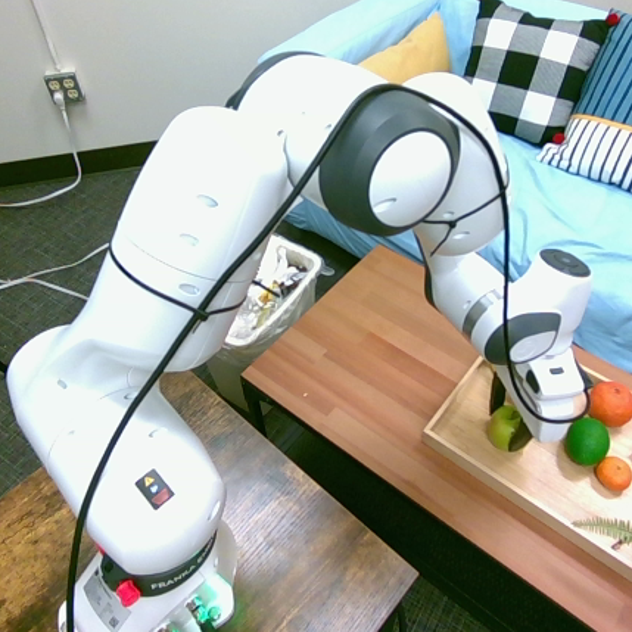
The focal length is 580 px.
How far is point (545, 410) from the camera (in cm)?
77.5
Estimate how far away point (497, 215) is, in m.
0.531
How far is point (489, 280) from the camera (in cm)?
74.3
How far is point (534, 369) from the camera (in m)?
0.784
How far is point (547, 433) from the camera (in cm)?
79.3
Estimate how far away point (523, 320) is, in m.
0.694
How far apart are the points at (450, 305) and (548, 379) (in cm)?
16.6
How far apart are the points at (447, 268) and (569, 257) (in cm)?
15.4
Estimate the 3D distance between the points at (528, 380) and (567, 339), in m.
0.077
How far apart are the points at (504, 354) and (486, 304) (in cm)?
6.4
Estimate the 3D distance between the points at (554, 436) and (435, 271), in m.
0.289
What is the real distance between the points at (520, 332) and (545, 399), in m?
0.145
